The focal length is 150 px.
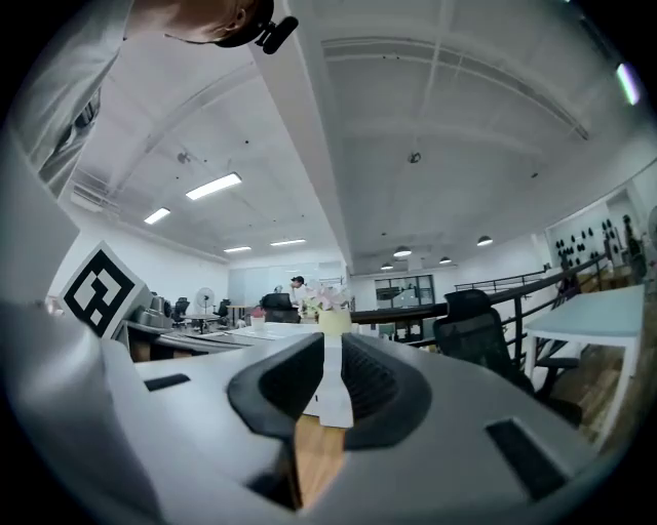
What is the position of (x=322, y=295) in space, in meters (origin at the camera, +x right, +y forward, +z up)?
(-0.029, 0.432, -0.108)

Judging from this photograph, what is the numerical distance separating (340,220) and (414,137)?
160.6cm

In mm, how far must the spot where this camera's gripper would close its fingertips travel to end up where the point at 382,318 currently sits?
881

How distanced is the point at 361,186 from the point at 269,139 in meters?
1.721

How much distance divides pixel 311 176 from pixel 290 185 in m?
1.867

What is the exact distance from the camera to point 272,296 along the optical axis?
65.76 inches

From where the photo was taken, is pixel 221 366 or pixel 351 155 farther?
pixel 351 155

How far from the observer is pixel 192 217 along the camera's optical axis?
3185 mm

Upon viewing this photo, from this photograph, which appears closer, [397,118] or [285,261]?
[397,118]

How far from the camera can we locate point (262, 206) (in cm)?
332.5

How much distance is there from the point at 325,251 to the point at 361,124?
4.134 meters

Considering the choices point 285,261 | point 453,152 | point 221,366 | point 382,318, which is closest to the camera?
point 221,366

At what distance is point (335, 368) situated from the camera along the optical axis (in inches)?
12.77

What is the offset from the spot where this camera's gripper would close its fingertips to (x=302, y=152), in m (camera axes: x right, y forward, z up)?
(-0.219, 0.889, 0.825)

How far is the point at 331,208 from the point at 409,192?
1.882 meters

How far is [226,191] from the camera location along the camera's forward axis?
8.699 feet

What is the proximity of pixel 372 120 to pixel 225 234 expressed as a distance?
4.770 m

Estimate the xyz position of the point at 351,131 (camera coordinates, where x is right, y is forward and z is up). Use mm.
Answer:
(246, 1746, 1698)

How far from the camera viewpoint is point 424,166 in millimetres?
2122

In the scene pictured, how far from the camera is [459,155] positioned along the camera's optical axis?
1.802 metres

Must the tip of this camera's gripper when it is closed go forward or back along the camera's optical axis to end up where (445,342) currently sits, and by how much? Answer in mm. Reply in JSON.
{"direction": "forward", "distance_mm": 524}

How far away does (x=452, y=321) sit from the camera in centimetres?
69.1

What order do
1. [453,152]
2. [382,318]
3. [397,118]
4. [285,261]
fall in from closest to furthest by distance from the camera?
[382,318] → [397,118] → [453,152] → [285,261]

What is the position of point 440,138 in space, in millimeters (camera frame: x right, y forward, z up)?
(1530, 1619, 1696)

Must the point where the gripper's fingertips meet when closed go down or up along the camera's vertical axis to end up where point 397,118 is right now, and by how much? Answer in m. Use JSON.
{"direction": "up", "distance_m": 1.814}

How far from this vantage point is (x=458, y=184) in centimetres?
236.7

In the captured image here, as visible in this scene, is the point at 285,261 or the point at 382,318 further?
the point at 285,261
